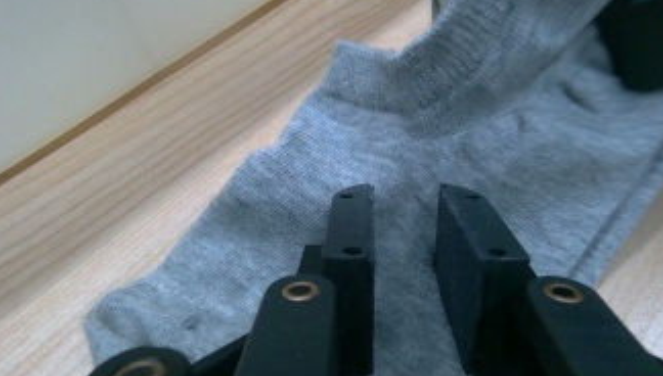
What distance separates the spot at (357, 219) from the camera?
A: 5 centimeters
B: 9 centimeters
Answer: B: 9 centimeters
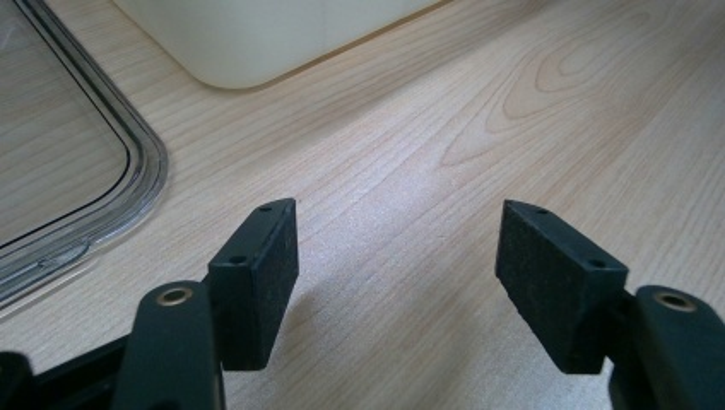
What distance separates the spot at (341, 210) from the camera?
A: 7 centimeters
B: 50 centimeters
C: 26 centimeters
D: 13 centimeters
Answer: D: 13 centimeters
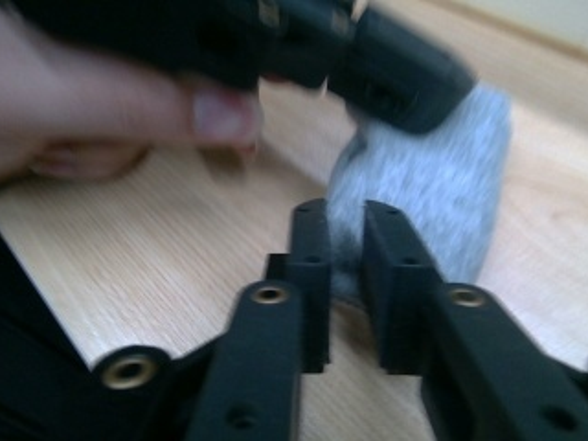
What distance separates the spot at (260, 318) from the camera?
A: 14 centimeters
B: 6 centimeters
C: 30 centimeters
D: 3 centimeters
Answer: B: 6 centimeters
